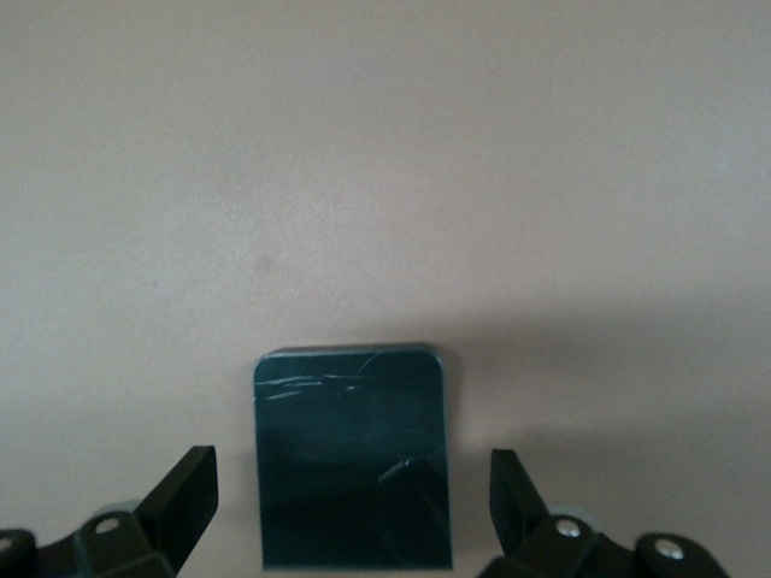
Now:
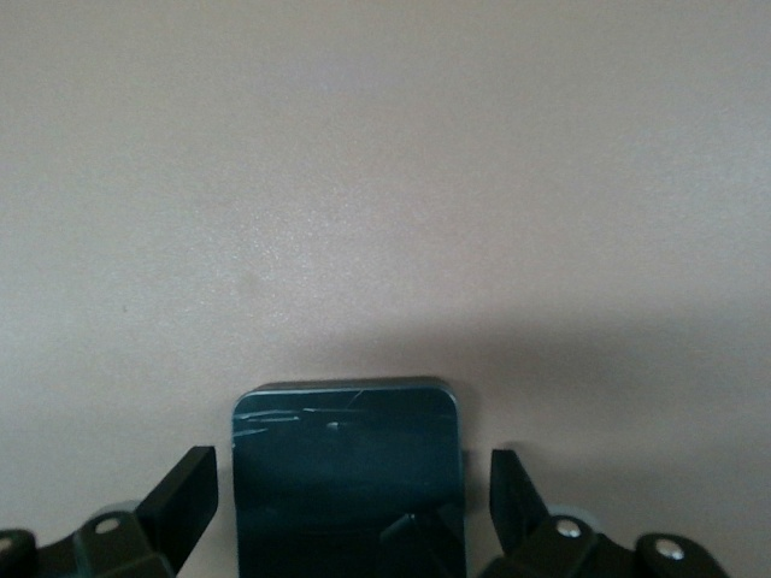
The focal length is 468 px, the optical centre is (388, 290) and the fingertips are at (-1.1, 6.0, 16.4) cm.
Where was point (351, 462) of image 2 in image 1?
[358, 419]
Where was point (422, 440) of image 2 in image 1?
[416, 397]
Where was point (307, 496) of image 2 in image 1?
[319, 448]
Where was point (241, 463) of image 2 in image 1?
[261, 418]
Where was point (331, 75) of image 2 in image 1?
[337, 78]
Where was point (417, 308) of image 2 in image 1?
[410, 285]
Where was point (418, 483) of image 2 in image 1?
[412, 433]
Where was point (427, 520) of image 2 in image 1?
[418, 464]
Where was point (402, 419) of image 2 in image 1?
[400, 381]
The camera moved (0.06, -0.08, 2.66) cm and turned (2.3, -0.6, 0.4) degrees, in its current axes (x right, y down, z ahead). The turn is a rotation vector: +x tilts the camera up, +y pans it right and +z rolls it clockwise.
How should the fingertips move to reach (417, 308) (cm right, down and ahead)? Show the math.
Same point in image 1: (410, 285)
Lens distortion: small
Corrected for the turn = (410, 285) rotated by (-2.3, 0.6, -0.4) degrees = (415, 304)
Disparity in y = 304 − 308 = -4 px, too small to triangulate
Estimated depth ≈ 16.1 cm
Right of the camera = (x − centre x) × depth ÷ focal length = (417 − 388) × 16.1 ÷ 468 = 1.0 cm
Down from the camera = (y − centre y) × depth ÷ focal length = (308 − 290) × 16.1 ÷ 468 = 0.6 cm
Offset = (right, down, depth) − fingertips = (1.0, 0.6, 16.1) − (-1.1, 6.0, 16.4) = (2.1, -5.4, -0.3) cm
Between the fingers? no
